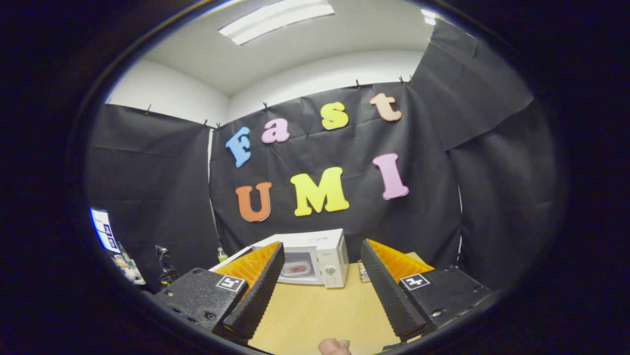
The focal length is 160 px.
Operator: The surface at column 310, row 150 to the surface at column 334, row 224, how far, in millimetres? A rough figure will do. Tell me briefly.
Robot: Around 578 mm.
Operator: Does the surface at column 306, row 140 sit beyond the 2000 mm mark from the camera? Return a boolean.
Robot: false
Operator: Which of the surface at column 233, row 80 and the surface at column 271, row 112 is the camera farther from? Answer in a sentence.
Robot: The more distant is the surface at column 233, row 80.
Operator: Distance to the surface at column 206, row 94 exceeds distance to the surface at column 233, row 248 by how much, in millimetres? A rough figure will do. Tell me briefly.
Robot: Roughly 519 mm farther from the camera.
